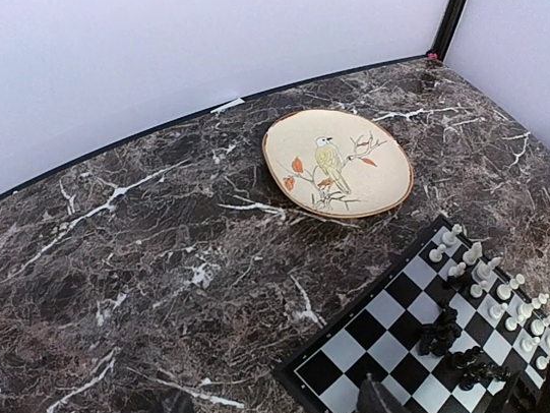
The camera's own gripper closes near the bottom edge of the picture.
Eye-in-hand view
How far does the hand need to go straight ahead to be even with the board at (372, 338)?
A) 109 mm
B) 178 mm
B
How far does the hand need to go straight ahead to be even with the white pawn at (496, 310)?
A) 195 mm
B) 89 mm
A
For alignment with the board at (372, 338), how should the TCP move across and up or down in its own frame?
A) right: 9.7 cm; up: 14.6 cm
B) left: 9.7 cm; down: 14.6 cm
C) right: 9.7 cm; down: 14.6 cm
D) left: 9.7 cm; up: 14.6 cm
C
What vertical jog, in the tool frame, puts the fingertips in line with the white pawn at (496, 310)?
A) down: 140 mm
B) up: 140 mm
A
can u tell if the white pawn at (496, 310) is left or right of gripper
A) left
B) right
B
